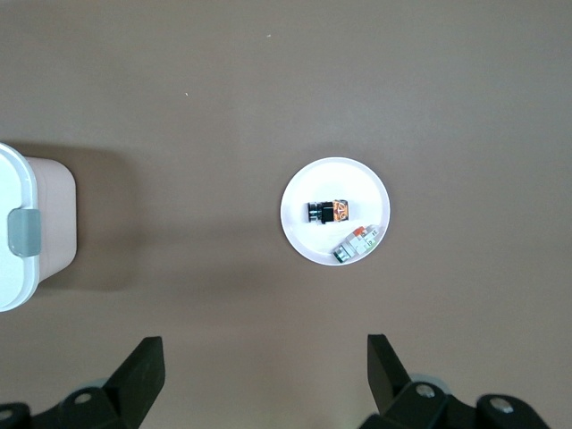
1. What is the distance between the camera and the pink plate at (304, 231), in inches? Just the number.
23.8
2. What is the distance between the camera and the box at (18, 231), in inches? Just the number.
17.8
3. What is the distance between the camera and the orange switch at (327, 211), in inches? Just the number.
22.6
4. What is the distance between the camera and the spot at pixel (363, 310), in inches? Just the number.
24.5
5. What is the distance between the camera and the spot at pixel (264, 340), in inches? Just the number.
25.1
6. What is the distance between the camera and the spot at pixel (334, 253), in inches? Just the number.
23.2
